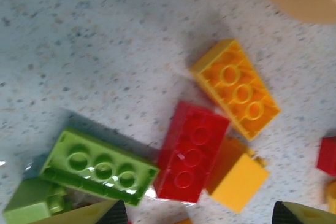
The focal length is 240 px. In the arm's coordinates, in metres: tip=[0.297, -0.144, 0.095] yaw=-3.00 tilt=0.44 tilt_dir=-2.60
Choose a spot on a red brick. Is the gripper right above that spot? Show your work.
Red brick: at (191, 151)
Where the gripper would land: (152, 141)
Error right in the image ≈ 0.021 m
Error up in the image ≈ -0.003 m
Image right, in the arm's axes = (cos(yaw), sin(yaw)) = (cos(-3.00), sin(-3.00)) = (-0.990, -0.141)
Image up, in the arm's axes = (-sin(yaw), cos(yaw)) = (0.141, -0.990)
Move = error right × image right + error up × image up = 0.021 × (-0.990, -0.141) + (-0.003) × (0.141, -0.990) = (-0.021, 0.000) m
Goal = tip + move = (0.297, -0.144) + (-0.021, 0.000) = (0.276, -0.144) m
Distance to move = √((-0.021)² + 0.000²) = 0.021 m
Lined up (within 0.02 m)? 0.021 ≥ 0.02, so no
